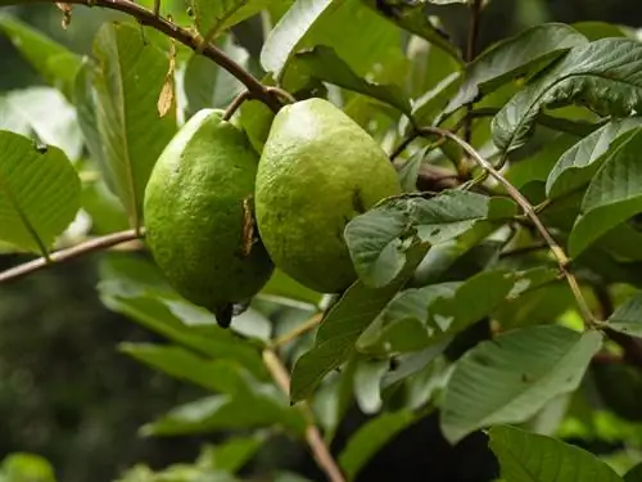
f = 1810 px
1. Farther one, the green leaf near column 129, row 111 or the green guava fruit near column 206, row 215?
The green leaf
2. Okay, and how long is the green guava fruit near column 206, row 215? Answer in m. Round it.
0.09m
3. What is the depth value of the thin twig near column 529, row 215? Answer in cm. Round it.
73cm
